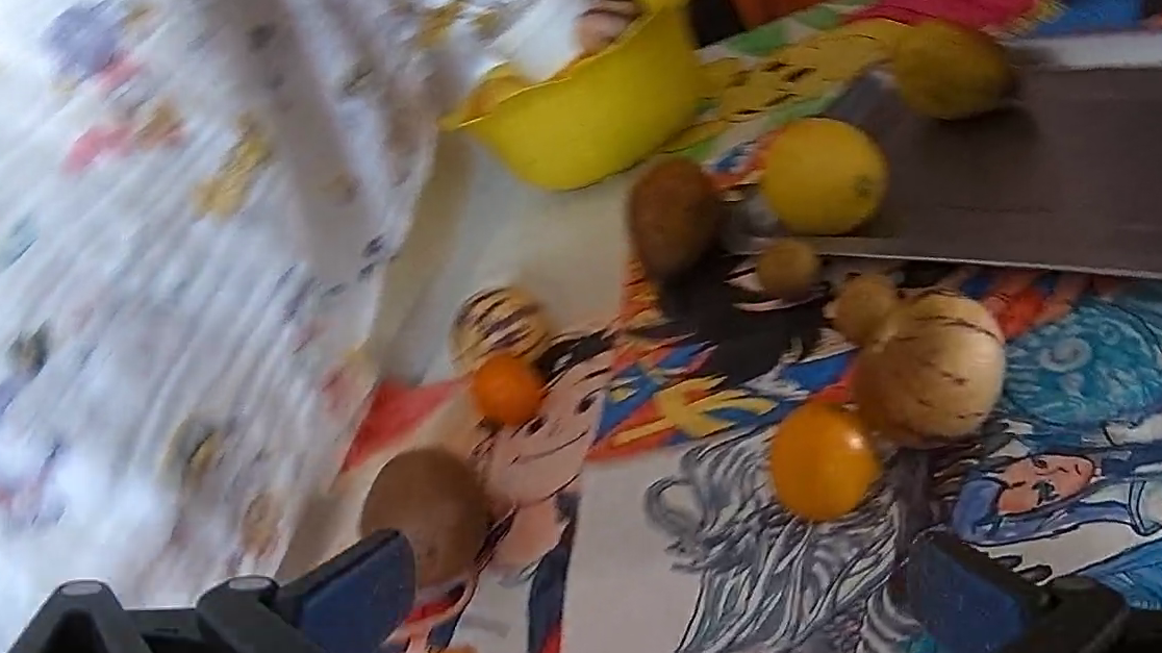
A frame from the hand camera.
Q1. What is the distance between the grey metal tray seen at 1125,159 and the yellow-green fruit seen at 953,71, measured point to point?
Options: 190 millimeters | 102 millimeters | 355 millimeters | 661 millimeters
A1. 102 millimeters

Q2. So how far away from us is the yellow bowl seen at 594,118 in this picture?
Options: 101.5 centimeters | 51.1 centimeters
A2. 51.1 centimeters

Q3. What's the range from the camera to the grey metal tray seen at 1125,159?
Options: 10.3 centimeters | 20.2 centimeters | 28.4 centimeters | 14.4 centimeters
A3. 28.4 centimeters

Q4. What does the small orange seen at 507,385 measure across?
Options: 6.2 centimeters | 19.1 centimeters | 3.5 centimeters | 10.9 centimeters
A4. 3.5 centimeters

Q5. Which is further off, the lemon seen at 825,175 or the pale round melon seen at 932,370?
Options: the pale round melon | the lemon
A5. the lemon

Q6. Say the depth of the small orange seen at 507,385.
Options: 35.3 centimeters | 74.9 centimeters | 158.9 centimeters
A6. 35.3 centimeters

